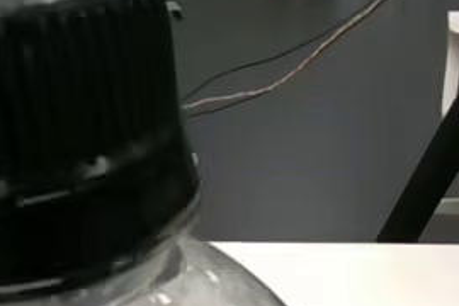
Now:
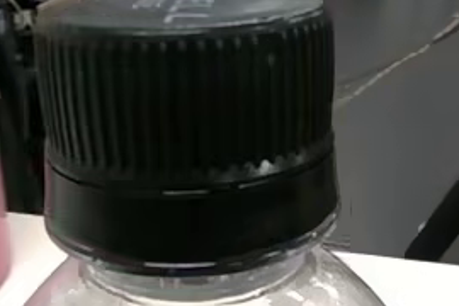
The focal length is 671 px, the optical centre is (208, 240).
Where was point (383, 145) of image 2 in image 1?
[350, 139]
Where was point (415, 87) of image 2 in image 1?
[377, 79]
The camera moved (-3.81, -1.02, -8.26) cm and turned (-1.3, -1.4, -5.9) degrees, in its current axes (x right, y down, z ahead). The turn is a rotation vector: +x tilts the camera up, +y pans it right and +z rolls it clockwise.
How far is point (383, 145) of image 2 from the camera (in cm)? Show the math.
Match in image 1: (350, 139)
Lens distortion: small
With the camera's turn undone = (350, 139) rotated by (1.3, 1.4, 5.9) degrees = (378, 139)
Shift in y = 139 - 145 = -6 px, too small to triangulate
Depth ~ 275.8 cm
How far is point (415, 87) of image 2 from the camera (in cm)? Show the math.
Match in image 1: (377, 79)
Lens distortion: small
With the camera's turn undone = (377, 79) rotated by (1.3, 1.4, 5.9) degrees = (412, 81)
Shift in y = 81 - 87 = -6 px, too small to triangulate
Depth ~ 341.3 cm
